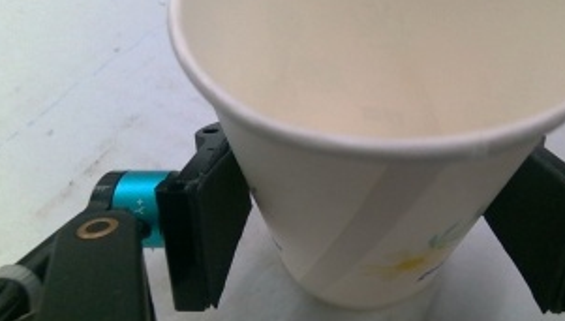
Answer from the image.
Question: Could you estimate how far the spot at column 151, row 154 is from the camera? A rough figure will do.
Answer: Maybe 6in.

Question: Does this frame include the cup? Reply YES or NO.
Answer: YES

Question: Checking: how far is the spot at column 383, row 265 from my camera right now? A rough figure will do.
Answer: It's roughly 3in from the lens.

